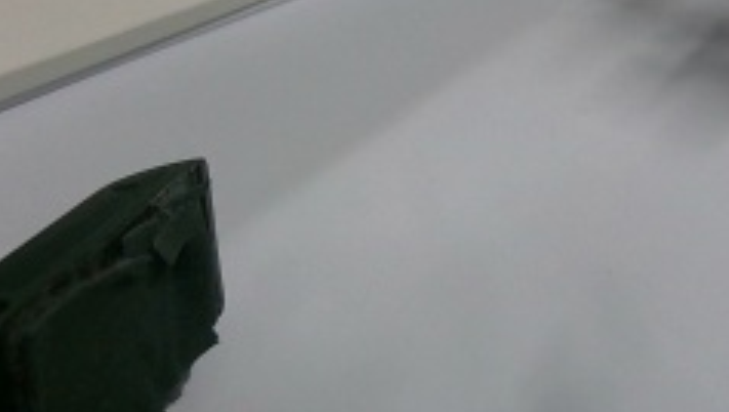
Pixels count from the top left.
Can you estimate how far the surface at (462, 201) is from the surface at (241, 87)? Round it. 9 cm.
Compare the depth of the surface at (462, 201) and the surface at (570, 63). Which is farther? The surface at (570, 63).
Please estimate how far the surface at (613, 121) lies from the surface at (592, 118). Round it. 1 cm.
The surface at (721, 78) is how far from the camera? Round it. 32 cm.
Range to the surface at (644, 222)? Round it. 23 cm.
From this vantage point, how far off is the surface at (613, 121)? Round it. 28 cm.
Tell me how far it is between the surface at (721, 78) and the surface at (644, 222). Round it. 14 cm.
